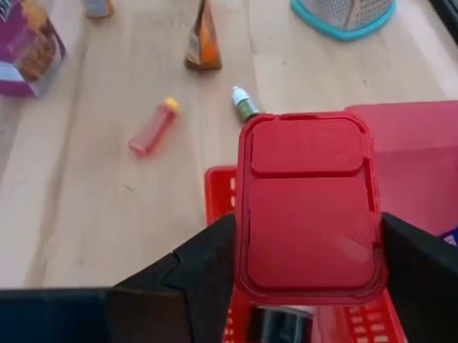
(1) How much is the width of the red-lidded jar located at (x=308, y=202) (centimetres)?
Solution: It measures about 4.5 cm.
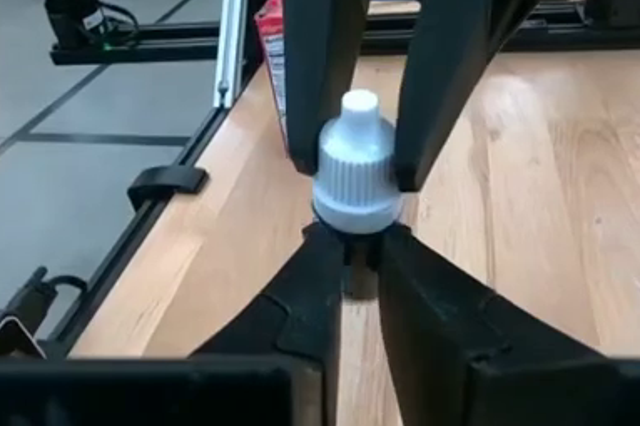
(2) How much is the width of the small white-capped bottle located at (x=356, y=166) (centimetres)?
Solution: It measures about 1.3 cm.
